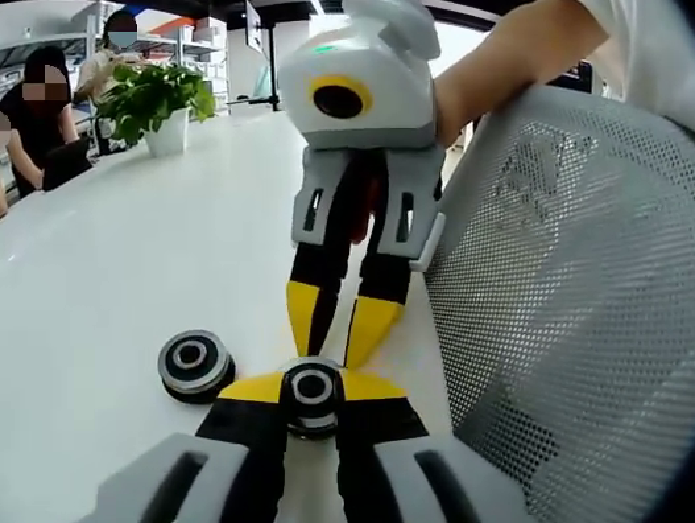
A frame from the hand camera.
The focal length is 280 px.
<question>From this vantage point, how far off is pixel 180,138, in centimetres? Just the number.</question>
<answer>63.1</answer>
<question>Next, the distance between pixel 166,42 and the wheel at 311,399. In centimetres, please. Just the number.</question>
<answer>386.8</answer>
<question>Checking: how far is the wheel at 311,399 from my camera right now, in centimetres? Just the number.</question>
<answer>11.5</answer>
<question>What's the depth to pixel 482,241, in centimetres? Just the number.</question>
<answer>19.8</answer>
